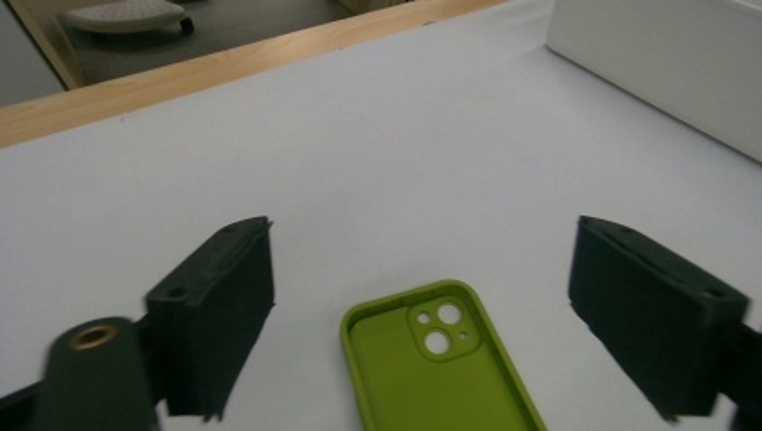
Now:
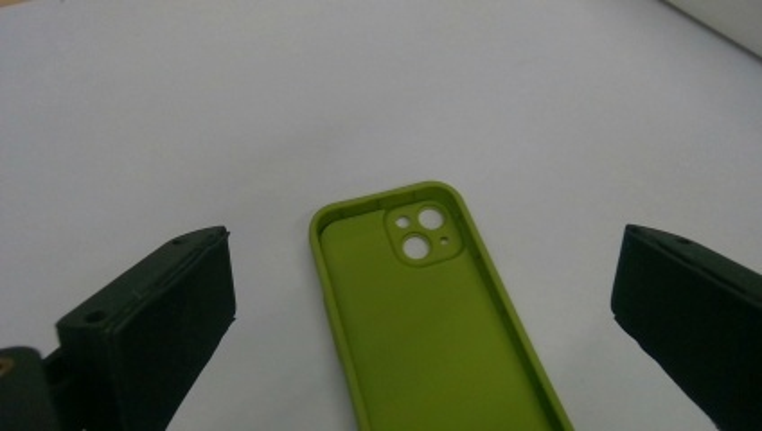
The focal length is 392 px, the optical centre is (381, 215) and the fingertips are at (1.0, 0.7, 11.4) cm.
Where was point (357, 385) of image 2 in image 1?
out of view
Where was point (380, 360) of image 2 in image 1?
out of view
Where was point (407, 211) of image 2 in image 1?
[427, 306]
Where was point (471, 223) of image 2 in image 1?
[487, 318]
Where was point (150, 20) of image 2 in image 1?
[195, 133]
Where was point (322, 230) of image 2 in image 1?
[351, 327]
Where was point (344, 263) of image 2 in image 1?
[372, 359]
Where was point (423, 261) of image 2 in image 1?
[444, 356]
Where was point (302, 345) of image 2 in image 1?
out of view
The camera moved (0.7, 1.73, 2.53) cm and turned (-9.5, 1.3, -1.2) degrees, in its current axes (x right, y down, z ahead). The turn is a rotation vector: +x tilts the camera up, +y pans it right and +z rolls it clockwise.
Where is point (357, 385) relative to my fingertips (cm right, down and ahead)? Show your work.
In image 1: out of view, so can't triangulate
Estimated depth: about 15.1 cm
Right of the camera = (x - centre x) * depth / focal length = (357 - 381) * 15.1 / 392 = -0.9 cm
Down from the camera = (y - centre y) * depth / focal length = (385 - 215) * 15.1 / 392 = 6.5 cm
Offset = (right, down, depth) - fingertips = (-0.9, 6.5, 15.1) - (1.0, 0.7, 11.4) = (-1.9, 5.8, 3.7) cm
Between the fingers? no
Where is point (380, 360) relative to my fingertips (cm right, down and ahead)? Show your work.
In image 1: out of view, so can't triangulate
Estimated depth: about 16.2 cm
Right of the camera = (x - centre x) * depth / focal length = (380 - 381) * 16.2 / 392 = 0.0 cm
Down from the camera = (y - centre y) * depth / focal length = (360 - 215) * 16.2 / 392 = 6.0 cm
Offset = (right, down, depth) - fingertips = (0.0, 6.0, 16.2) - (1.0, 0.7, 11.4) = (-1.0, 5.3, 4.8) cm
Between the fingers? no
